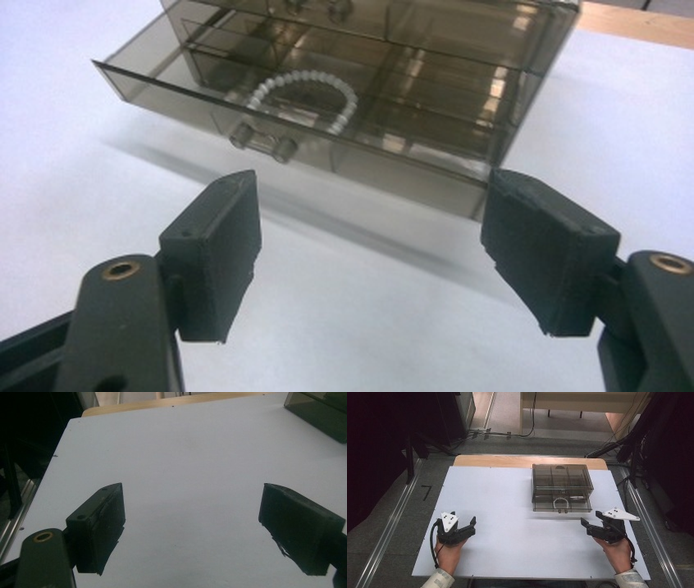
Q: The surface at column 84, row 92 further away than the surface at column 102, row 289?
A: Yes.
Q: Checking: how far is the surface at column 276, row 177 from my camera right now?
A: Approximately 0.228 m.
Q: Need depth of the surface at column 267, row 323 from the camera.
A: Approximately 0.176 m.
Q: How do the surface at column 20, row 242 and the surface at column 532, row 221 compare, which is closer to the camera?
A: The surface at column 532, row 221.
